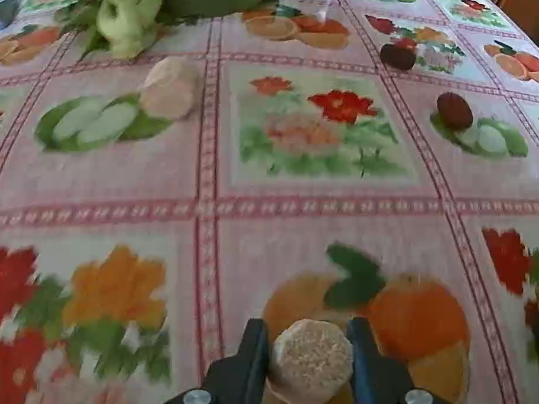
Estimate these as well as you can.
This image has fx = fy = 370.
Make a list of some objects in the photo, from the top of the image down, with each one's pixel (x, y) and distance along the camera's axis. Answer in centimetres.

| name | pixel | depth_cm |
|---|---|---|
| green leafy vegetable | [94, 41] | 19.8 |
| beige round food piece | [172, 89] | 16.1 |

